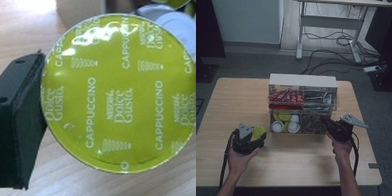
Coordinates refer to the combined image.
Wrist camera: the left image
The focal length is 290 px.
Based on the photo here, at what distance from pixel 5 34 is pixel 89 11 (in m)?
0.101

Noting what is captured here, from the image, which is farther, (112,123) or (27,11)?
(27,11)

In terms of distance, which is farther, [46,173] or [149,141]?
[46,173]

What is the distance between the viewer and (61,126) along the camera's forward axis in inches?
3.36

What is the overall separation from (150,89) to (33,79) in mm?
34

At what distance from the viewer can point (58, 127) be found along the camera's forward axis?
0.281ft

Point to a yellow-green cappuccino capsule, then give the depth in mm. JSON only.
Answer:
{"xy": [122, 94], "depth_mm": 86}

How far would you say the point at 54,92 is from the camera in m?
0.086

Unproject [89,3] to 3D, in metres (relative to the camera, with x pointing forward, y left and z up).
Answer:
(0.200, 0.005, 0.066)

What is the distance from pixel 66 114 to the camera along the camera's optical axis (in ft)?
0.280

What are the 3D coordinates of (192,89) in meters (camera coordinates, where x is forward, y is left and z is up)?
(0.088, -0.029, 0.003)

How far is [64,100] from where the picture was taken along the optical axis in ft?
0.281

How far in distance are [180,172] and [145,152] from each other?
0.129 metres

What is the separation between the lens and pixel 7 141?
0.243 feet

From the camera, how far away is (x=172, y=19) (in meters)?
0.171

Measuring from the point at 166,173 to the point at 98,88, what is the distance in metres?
0.136

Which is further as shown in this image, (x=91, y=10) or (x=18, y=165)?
(x=91, y=10)

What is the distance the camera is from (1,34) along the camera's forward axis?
268 millimetres
